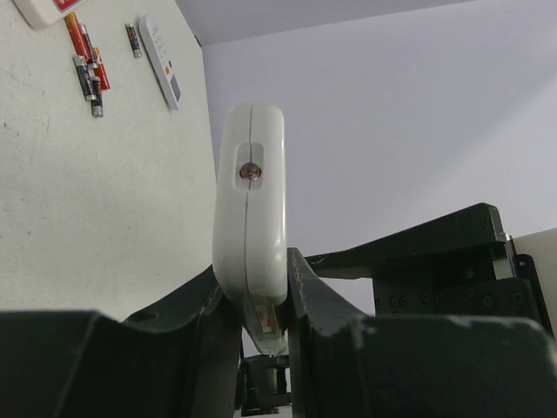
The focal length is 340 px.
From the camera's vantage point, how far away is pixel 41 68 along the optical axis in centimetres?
28.9

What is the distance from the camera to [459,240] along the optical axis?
17.7 cm

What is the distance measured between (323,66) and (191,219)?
54.1 centimetres

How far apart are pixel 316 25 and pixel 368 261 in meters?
0.862

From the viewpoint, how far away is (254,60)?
908 millimetres

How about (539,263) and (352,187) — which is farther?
(352,187)

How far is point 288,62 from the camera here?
2.941 ft

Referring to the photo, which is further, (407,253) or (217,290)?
(407,253)

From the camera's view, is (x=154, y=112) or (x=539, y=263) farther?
(x=154, y=112)

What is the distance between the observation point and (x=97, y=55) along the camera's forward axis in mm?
363

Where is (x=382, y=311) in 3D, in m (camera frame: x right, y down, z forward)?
(0.073, 0.068, 0.234)

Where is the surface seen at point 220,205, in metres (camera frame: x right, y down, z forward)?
(-0.013, -0.002, 0.080)

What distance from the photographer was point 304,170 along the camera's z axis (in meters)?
0.864

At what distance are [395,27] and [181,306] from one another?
3.245ft

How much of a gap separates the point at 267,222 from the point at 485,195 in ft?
2.919

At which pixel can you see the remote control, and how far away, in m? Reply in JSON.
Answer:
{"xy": [251, 200], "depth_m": 0.080}

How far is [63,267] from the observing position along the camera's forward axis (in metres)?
0.283

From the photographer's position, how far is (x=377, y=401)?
31 millimetres
